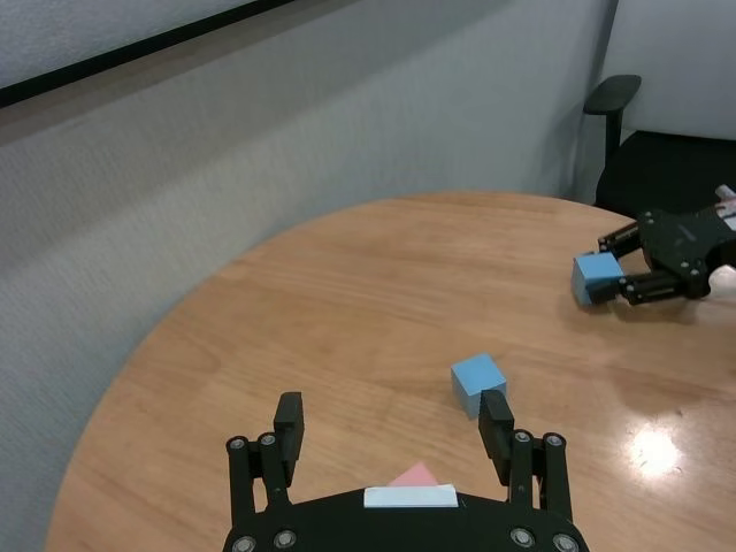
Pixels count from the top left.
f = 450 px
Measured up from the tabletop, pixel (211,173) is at 106 millimeters.
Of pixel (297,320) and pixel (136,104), pixel (297,320) is lower.
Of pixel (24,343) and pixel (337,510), pixel (337,510) is higher.
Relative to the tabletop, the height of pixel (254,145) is 111 millimeters.
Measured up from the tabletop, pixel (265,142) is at 107 millimeters.
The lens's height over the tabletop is 305 millimeters.
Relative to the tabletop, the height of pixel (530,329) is 0 millimeters.
